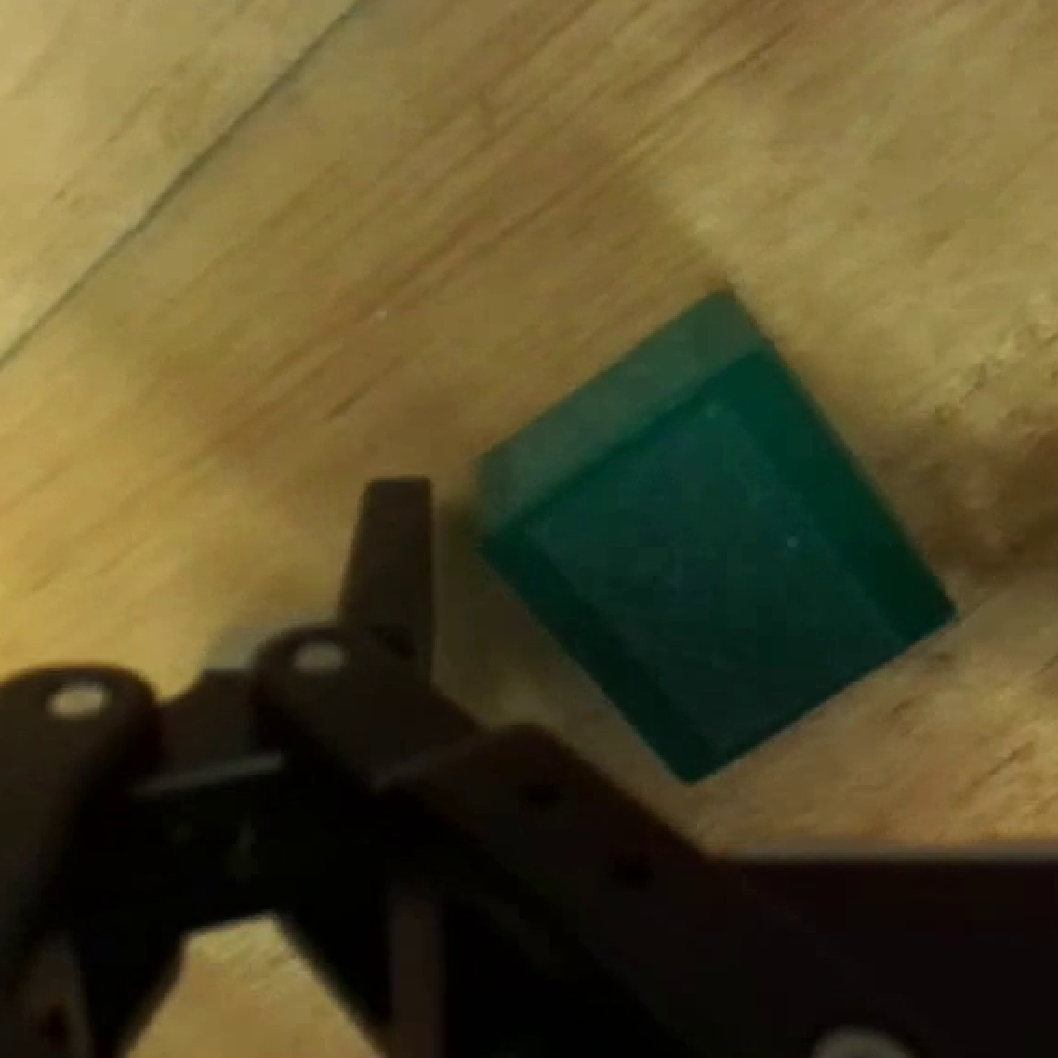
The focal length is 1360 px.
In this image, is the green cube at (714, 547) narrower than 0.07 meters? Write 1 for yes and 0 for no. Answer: 1
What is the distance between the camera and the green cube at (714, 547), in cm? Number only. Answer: 14.8
